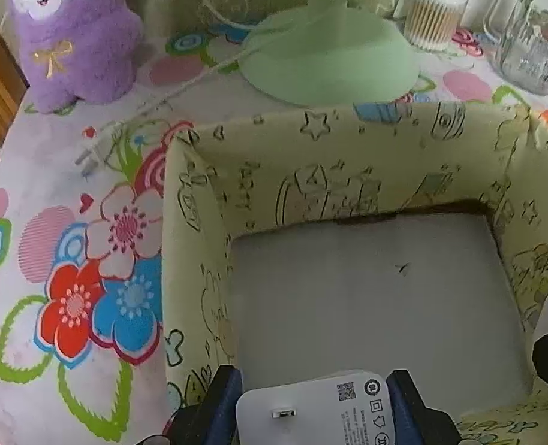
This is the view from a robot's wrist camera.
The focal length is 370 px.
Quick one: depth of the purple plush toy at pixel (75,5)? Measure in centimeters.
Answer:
~24.3 cm
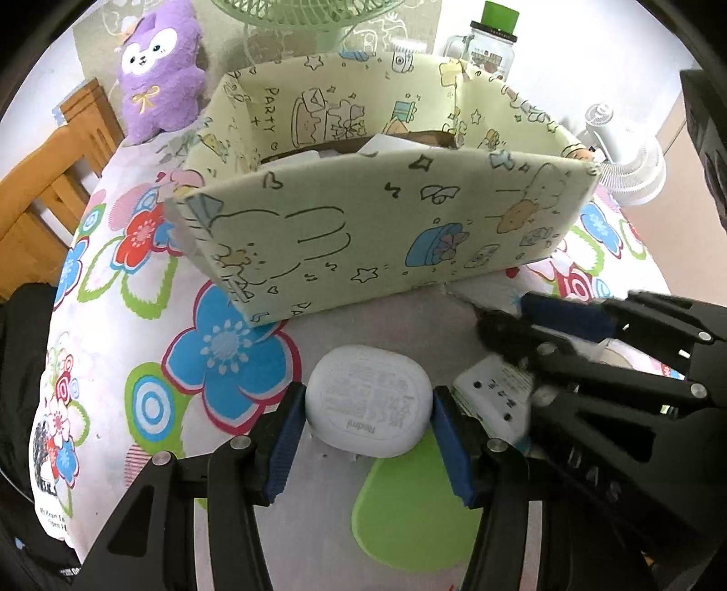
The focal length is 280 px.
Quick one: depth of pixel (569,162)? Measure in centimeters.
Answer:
~8.5 cm
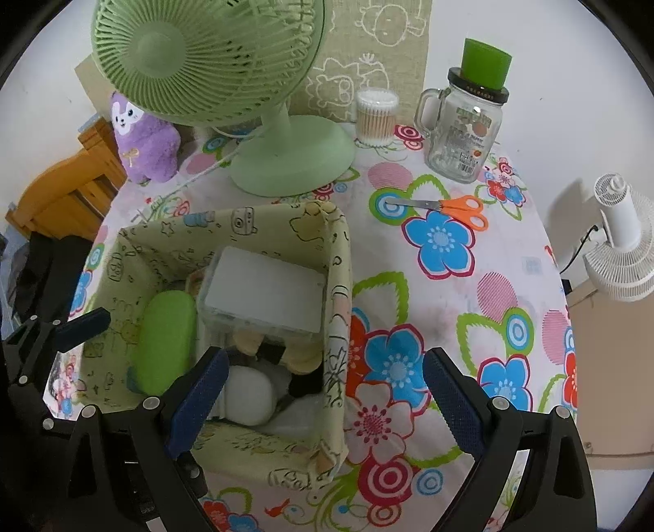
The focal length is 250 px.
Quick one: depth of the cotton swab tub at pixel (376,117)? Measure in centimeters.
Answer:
~27.1 cm
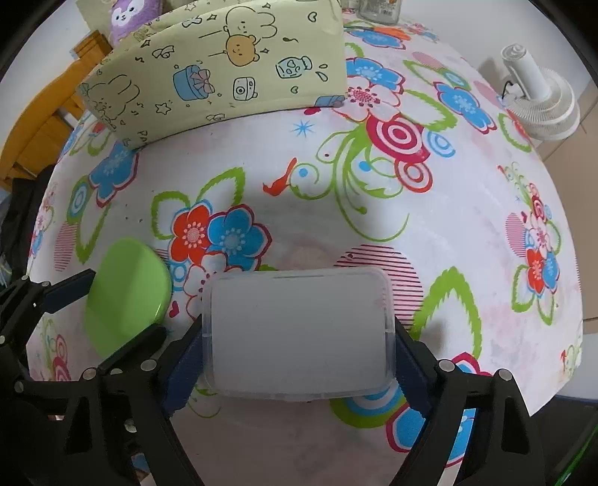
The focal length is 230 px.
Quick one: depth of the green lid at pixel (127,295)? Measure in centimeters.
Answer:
~11.9 cm
